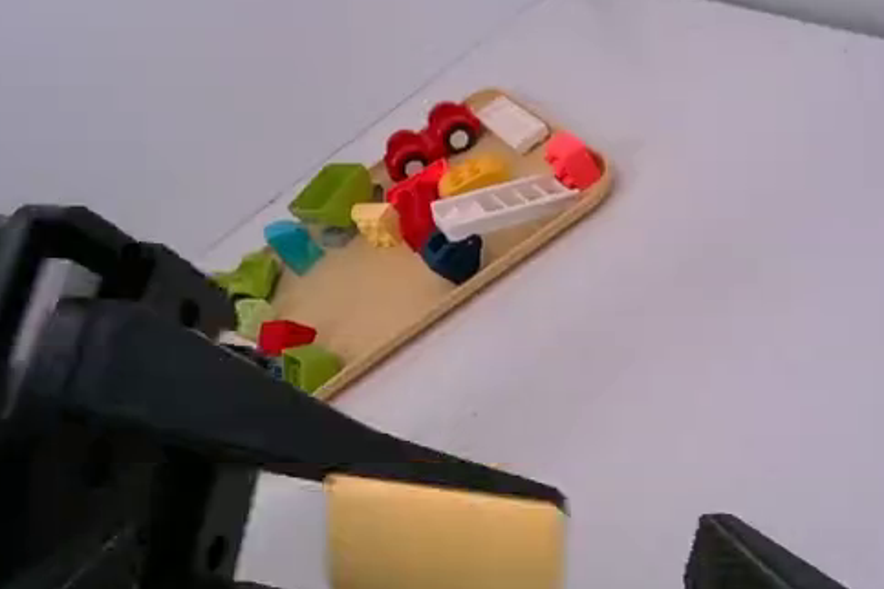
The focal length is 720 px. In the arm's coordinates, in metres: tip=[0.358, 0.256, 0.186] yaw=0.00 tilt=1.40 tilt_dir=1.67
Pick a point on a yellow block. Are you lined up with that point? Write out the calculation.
Yellow block: pixel (432, 560)
Where the gripper would land if lowered vertically: (433, 573)
Offset right in the picture ≈ 0.000 m
Offset up in the picture ≈ 0.002 m
Picture right, in the arm's axes = (cos(yaw), sin(yaw)) = (cos(0.00), sin(0.00)) = (1.000, 0.000)
Picture up, in the arm's axes = (-sin(yaw), cos(yaw)) = (0.000, 1.000)
Move = offset right × picture right + offset up × picture up = 0.000 × (1.000, 0.000) + 0.002 × (0.000, 1.000) = (0.000, 0.002) m
Target = tip + move = (0.358, 0.256) + (0.000, 0.002) = (0.358, 0.258) m
Length of the move = √(0.000² + 0.002²) = 0.002 m
Lined up (within 0.02 m)? 0.002 < 0.02, so yes
